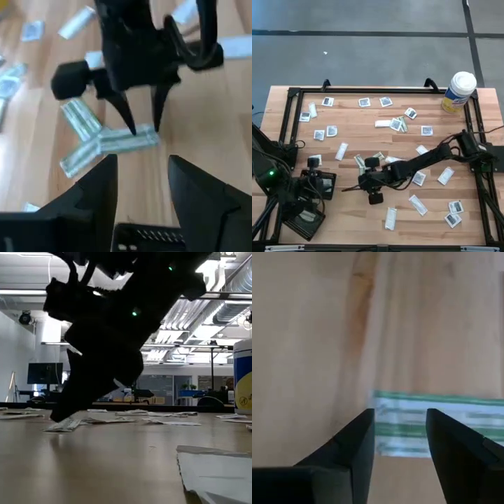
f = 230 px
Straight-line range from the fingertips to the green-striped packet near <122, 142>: 0.215 meters.
